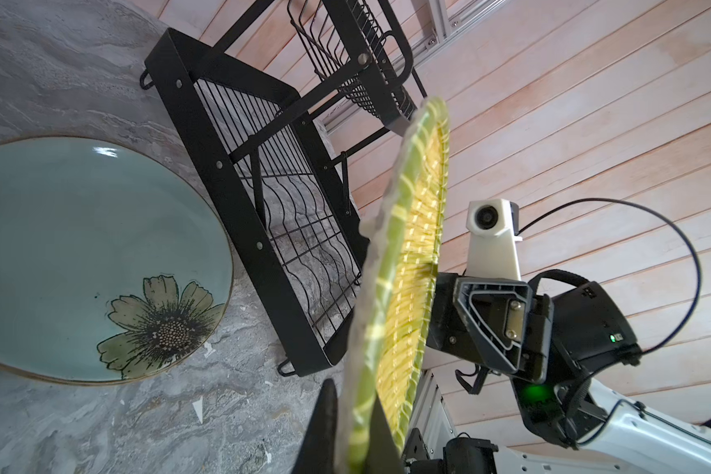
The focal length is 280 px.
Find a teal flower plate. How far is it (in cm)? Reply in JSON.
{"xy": [70, 259], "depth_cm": 21.6}
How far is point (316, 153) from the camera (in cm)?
56.5
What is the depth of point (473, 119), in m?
0.699
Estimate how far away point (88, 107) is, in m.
0.273
